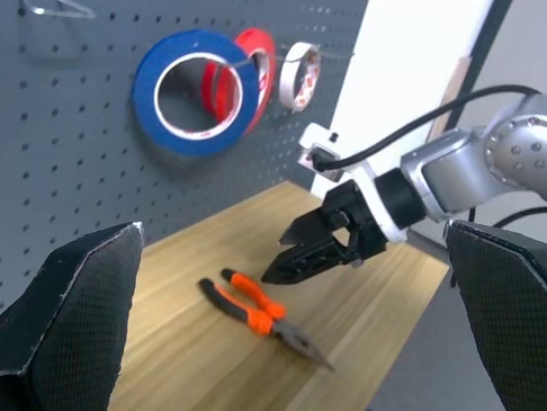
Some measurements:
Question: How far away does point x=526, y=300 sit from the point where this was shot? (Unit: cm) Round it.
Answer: 8 centimeters

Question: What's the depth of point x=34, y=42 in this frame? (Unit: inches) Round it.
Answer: 12 inches

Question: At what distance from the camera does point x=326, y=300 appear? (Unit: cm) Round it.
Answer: 51 centimeters

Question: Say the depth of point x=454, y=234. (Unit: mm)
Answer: 106 millimeters

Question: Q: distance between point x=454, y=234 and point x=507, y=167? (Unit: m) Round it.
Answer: 0.24 meters

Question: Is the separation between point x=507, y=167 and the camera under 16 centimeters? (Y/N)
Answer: N

